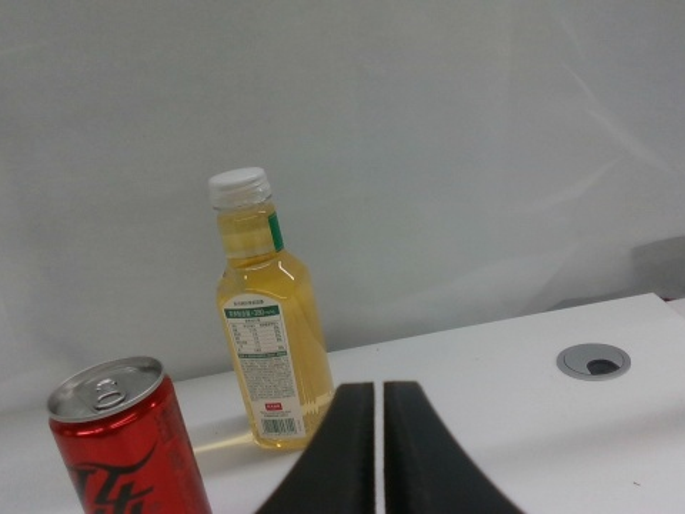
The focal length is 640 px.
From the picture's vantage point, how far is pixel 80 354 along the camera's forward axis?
2.001ft

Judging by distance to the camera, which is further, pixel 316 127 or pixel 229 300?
pixel 316 127

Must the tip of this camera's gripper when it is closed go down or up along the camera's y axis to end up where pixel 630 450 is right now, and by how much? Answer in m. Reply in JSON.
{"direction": "down", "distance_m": 0.091}

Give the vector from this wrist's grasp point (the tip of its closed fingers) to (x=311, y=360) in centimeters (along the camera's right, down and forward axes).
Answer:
(-3.1, 4.2, 34.7)

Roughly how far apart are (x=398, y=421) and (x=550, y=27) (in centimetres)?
54.4

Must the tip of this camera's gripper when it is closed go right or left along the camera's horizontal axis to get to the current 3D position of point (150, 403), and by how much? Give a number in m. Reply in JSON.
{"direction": "left", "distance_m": 0.102}

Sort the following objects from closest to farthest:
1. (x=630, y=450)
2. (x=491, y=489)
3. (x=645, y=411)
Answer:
(x=491, y=489) < (x=630, y=450) < (x=645, y=411)

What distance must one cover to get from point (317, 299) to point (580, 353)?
239 millimetres

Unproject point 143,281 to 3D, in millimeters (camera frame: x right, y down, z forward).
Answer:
(-181, 23, 591)

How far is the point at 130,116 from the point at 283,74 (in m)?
0.13

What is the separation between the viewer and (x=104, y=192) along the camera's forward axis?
1.835 ft

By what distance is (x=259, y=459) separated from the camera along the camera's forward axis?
474 mm

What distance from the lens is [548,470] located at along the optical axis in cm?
40.9

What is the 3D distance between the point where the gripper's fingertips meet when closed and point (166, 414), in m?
0.23

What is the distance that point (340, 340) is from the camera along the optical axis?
24.91 inches

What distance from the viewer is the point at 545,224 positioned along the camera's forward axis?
2.046 ft

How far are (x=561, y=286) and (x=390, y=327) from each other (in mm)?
179

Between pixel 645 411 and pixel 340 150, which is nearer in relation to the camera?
pixel 645 411

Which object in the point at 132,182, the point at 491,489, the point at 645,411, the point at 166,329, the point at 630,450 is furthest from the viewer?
the point at 166,329

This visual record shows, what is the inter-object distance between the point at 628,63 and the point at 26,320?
0.59m

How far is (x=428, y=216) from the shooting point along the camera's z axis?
1.969 ft

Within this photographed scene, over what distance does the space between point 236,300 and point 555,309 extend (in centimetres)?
36.5

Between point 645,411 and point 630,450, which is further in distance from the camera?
point 645,411

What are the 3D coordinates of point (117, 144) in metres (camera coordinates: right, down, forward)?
(-0.189, -0.094, 0.547)

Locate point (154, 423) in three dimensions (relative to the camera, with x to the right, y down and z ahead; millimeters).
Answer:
(-92, 82, 319)

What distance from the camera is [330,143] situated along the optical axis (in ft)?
1.86

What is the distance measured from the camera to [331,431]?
95 millimetres
